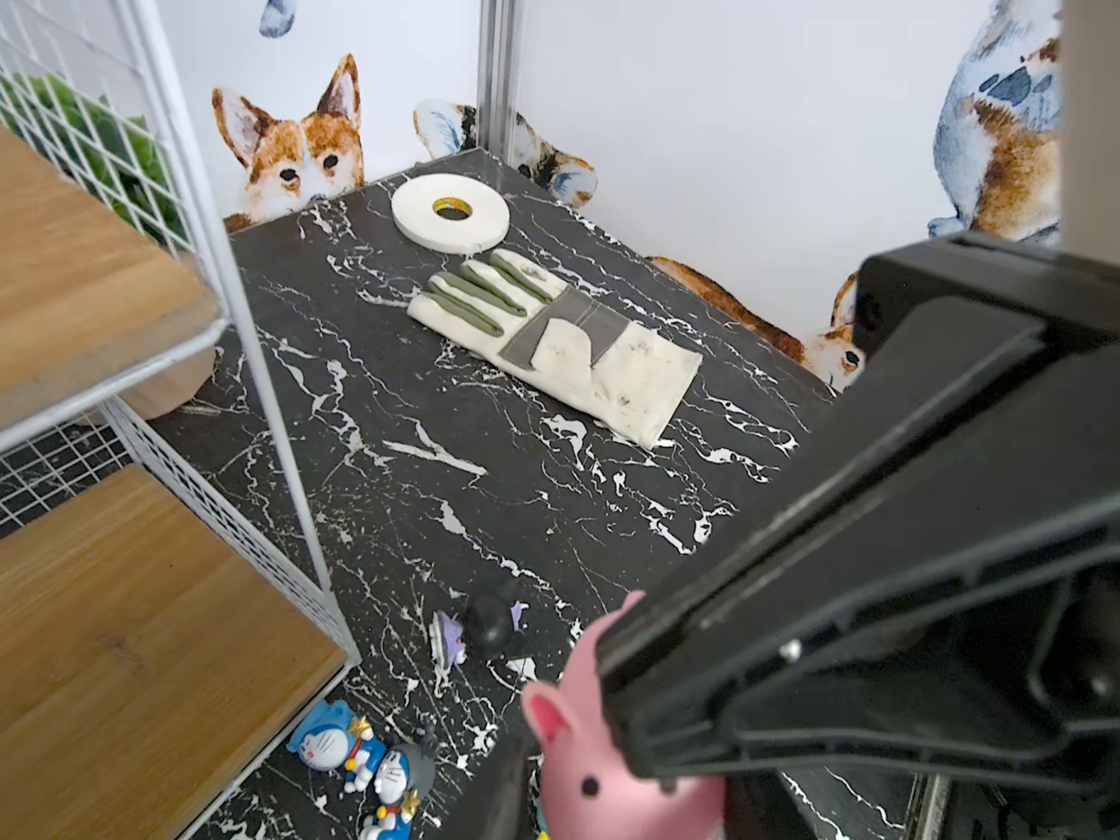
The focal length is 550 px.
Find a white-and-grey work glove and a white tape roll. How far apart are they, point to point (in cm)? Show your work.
White-and-grey work glove: at (506, 308), depth ≈ 52.7 cm
White tape roll: at (450, 212), depth ≈ 60.0 cm
Gap in the image plane ≈ 13.8 cm
Depth gap = 60.0 - 52.7 = 7.3 cm
Distance = √(gap in the image plane² + depth gap²) = √(13.8² + 7.3²) = 15.6 cm
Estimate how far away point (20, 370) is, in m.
0.117
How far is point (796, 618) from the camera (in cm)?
6.4
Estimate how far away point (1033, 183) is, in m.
0.457
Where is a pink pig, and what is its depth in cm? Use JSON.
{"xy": [632, 837], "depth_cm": 7.4}
